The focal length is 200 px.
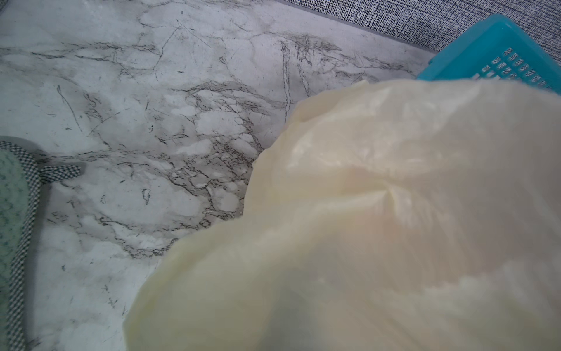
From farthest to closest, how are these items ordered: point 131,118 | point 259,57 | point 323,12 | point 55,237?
1. point 323,12
2. point 259,57
3. point 131,118
4. point 55,237

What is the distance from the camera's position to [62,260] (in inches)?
6.83

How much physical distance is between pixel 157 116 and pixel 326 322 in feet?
0.852

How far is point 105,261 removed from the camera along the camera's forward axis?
0.180 metres

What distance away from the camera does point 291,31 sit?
31.7 centimetres

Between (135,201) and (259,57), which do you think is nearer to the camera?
(135,201)

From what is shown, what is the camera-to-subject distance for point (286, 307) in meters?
0.144

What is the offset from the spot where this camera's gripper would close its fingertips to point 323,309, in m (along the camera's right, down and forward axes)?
(0.028, 0.044, 0.056)

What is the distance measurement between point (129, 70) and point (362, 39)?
0.361m

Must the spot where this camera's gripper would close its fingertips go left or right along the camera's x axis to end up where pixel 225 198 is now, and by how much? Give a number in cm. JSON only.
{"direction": "left", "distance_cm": 6.9}

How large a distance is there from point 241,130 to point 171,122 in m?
0.081

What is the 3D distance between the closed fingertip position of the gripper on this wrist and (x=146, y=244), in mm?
168

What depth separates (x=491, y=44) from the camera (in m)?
0.286

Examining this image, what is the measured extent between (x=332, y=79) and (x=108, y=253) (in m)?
0.341

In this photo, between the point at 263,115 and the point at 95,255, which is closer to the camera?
the point at 95,255

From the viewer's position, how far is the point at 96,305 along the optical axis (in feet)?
0.558

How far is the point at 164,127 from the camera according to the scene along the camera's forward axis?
0.226 m

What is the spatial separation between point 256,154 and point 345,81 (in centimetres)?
18.8

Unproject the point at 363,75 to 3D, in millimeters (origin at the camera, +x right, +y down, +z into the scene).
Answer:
(126, -159, 325)

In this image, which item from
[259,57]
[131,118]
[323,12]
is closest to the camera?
[131,118]

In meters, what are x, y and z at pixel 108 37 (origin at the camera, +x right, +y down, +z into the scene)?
(-0.220, -0.164, 0.242)

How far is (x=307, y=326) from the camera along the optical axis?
66 millimetres

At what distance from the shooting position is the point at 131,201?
0.650 ft

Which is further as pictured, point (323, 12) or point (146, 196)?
point (323, 12)

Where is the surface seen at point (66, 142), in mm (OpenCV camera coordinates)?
(-224, -35, 200)

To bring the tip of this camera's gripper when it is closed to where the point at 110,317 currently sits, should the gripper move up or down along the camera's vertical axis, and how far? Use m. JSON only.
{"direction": "down", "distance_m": 0.062}

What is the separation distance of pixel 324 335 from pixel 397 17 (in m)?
0.493
